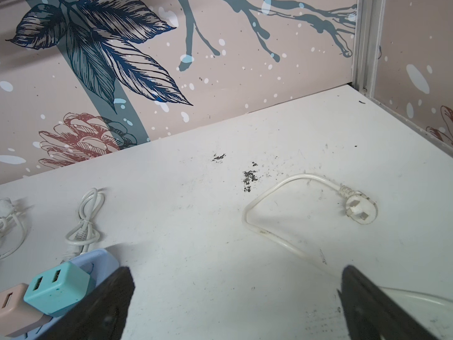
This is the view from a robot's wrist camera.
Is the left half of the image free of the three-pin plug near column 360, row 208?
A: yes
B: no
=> A
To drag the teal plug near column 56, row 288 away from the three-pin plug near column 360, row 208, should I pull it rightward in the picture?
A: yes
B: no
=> B
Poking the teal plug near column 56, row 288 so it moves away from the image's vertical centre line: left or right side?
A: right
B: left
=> A
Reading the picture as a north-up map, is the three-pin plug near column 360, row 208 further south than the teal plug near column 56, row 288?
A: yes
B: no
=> B
